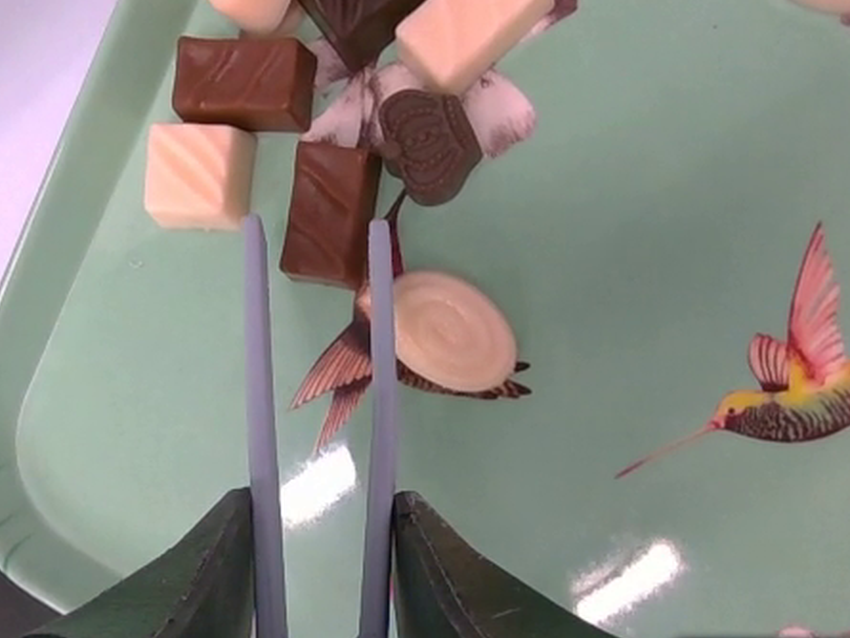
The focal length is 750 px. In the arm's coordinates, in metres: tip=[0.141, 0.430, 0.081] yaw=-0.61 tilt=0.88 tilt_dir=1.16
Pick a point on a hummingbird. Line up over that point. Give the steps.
Hummingbird: pixel (814, 392)
Spot straight below the gripper: (375, 475)
Gap right in the picture ≈ 0.108 m
Gap up in the picture ≈ 0.020 m
Picture right, in the arm's axes = (cos(yaw), sin(yaw)) = (cos(-0.61), sin(-0.61)) = (0.820, -0.573)
Picture up, in the arm's axes = (-sin(yaw), cos(yaw)) = (0.573, 0.820)
Move = gap right × picture right + gap up × picture up = 0.108 × (0.820, -0.573) + 0.020 × (0.573, 0.820) = (0.100, -0.045) m
Target = tip + move = (0.141, 0.430) + (0.100, -0.045) = (0.241, 0.385) m
Length of the move = √(0.100² + (-0.045)²) = 0.110 m
Lined up already (within 0.02 m)? 0.110 ≥ 0.02, so no
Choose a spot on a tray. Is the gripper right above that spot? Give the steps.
Tray: pixel (717, 119)
Spot straight below the gripper: (375, 475)
Gap right in the picture ≈ 0.085 m
Gap up in the picture ≈ 0.086 m
Picture right, in the arm's axes = (cos(yaw), sin(yaw)) = (cos(-0.61), sin(-0.61)) = (0.820, -0.573)
Picture up, in the arm's axes = (-sin(yaw), cos(yaw)) = (0.573, 0.820)
Move = gap right × picture right + gap up × picture up = 0.085 × (0.820, -0.573) + 0.086 × (0.573, 0.820) = (0.119, 0.022) m
Target = tip + move = (0.141, 0.430) + (0.119, 0.022) = (0.260, 0.452) m
Length of the move = √(0.119² + 0.022²) = 0.121 m
Lined up (within 0.02 m)? 0.121 ≥ 0.02, so no
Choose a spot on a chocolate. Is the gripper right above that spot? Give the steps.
Chocolate: pixel (335, 186)
Spot straight below the gripper: (375, 475)
Gap right in the picture ≈ -0.006 m
Gap up in the picture ≈ 0.073 m
Picture right, in the arm's axes = (cos(yaw), sin(yaw)) = (cos(-0.61), sin(-0.61)) = (0.820, -0.573)
Picture up, in the arm's axes = (-sin(yaw), cos(yaw)) = (0.573, 0.820)
Move = gap right × picture right + gap up × picture up = -0.006 × (0.820, -0.573) + 0.073 × (0.573, 0.820) = (0.037, 0.063) m
Target = tip + move = (0.141, 0.430) + (0.037, 0.063) = (0.178, 0.493) m
Length of the move = √(0.037² + 0.063²) = 0.073 m
Lined up (within 0.02 m)? 0.073 ≥ 0.02, so no
